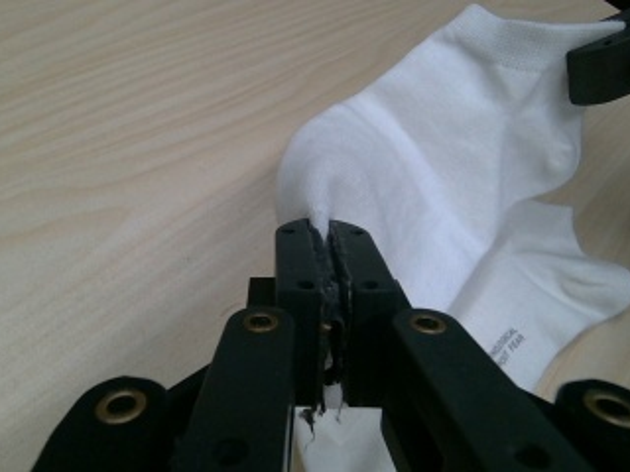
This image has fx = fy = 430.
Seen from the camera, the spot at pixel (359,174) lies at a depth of 4.9 in.
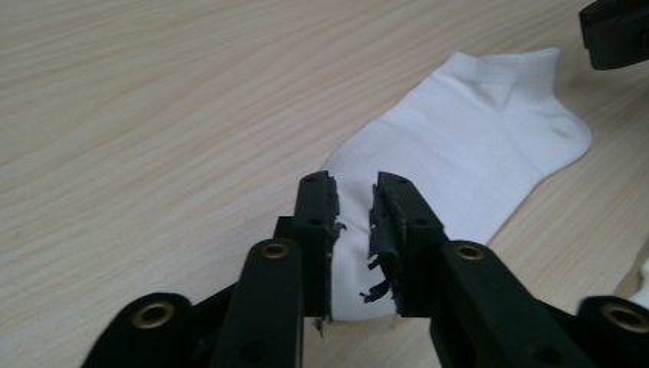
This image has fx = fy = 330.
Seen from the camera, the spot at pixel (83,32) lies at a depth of 7.5 in.
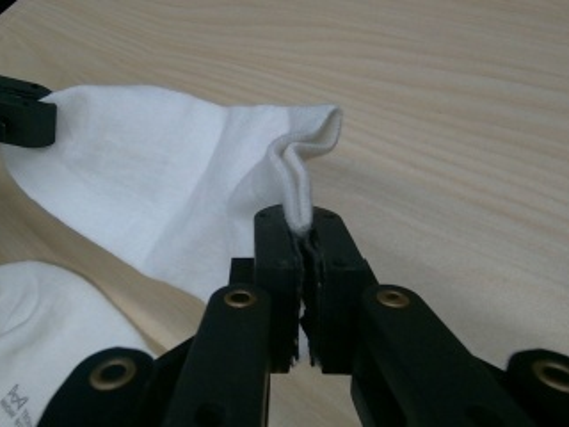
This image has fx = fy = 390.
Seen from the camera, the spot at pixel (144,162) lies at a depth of 6.9 in.
